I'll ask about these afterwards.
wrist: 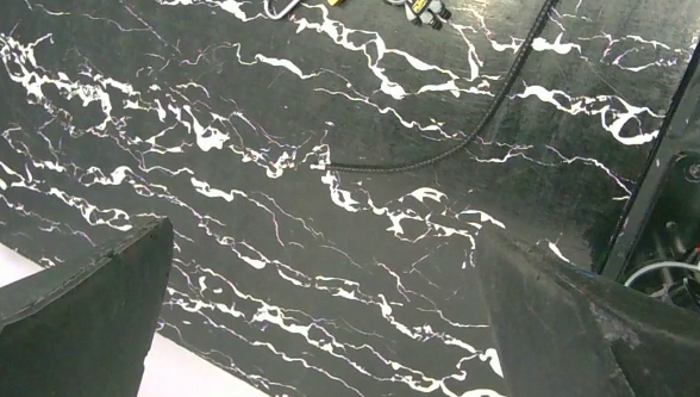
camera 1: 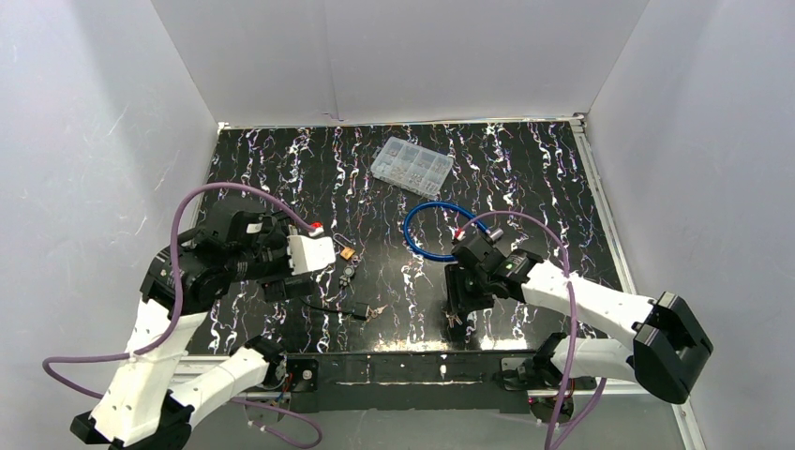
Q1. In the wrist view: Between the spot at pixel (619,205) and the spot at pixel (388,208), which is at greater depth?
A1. spot at pixel (388,208)

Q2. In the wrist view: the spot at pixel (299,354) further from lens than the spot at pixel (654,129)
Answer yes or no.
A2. Yes.

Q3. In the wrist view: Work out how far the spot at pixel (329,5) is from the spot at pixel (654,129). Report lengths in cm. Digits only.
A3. 25

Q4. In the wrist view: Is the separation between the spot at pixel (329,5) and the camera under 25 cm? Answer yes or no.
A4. No.

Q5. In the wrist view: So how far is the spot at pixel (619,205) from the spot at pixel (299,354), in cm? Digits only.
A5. 33

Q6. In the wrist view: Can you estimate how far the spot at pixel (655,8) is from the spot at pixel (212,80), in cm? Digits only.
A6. 35

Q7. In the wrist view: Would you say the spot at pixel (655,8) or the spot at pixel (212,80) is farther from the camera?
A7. spot at pixel (212,80)

